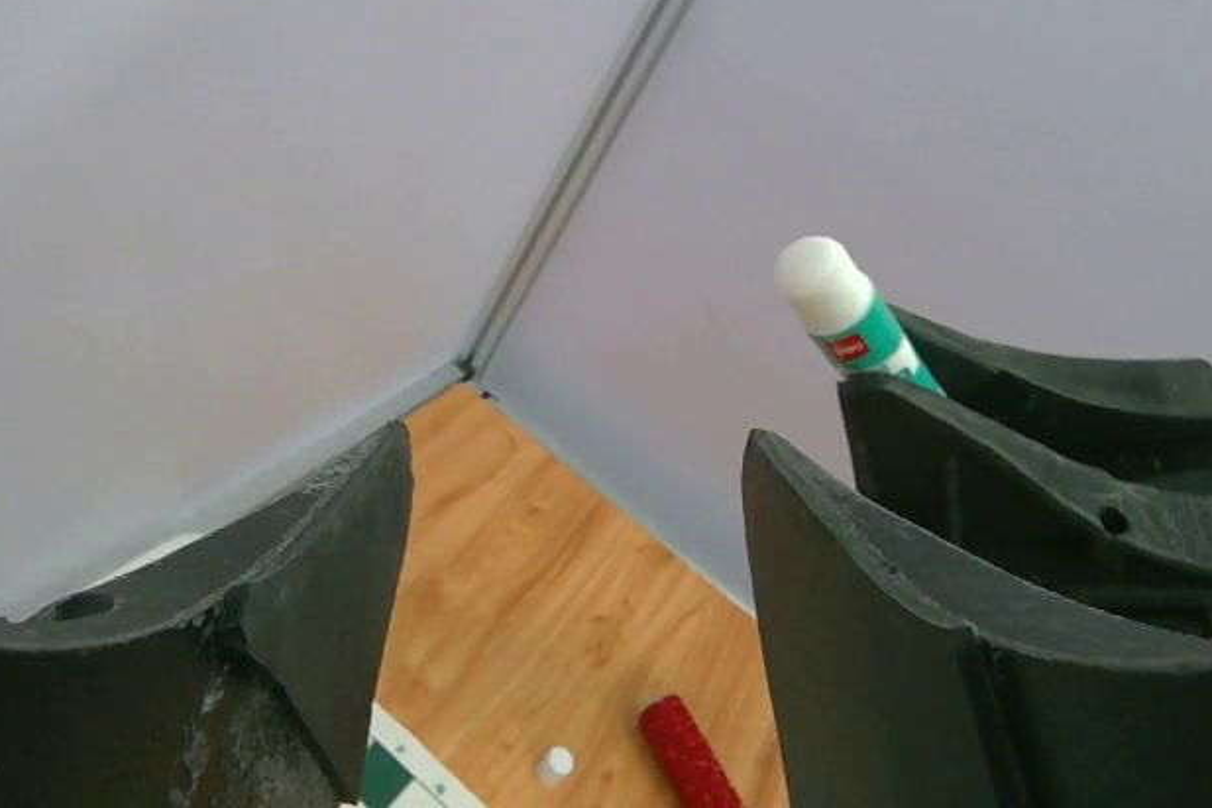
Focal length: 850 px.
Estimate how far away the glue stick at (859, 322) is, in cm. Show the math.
Real size ≈ 1.8 cm
Edges: (820, 349), (885, 305)
Size in pixels = √((885 - 820)² + (349 - 305)²) = 78 px
Depth = focal length · real size / size in pixels = 850 · 1.8 / 78 = 19.6 cm
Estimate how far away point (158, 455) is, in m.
0.55
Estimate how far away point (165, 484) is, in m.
0.59
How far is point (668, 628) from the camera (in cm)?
78.6
